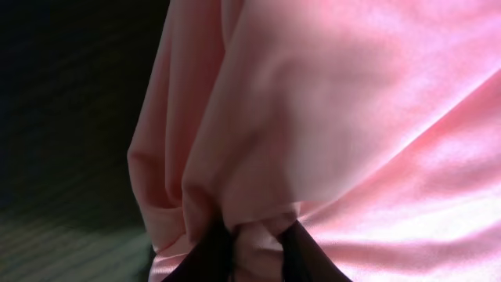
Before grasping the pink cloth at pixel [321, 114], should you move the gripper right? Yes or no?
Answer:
yes
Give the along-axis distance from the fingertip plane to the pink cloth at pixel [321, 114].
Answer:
around 10 millimeters
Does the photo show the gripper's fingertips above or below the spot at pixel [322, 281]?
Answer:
above
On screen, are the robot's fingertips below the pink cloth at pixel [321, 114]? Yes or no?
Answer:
yes
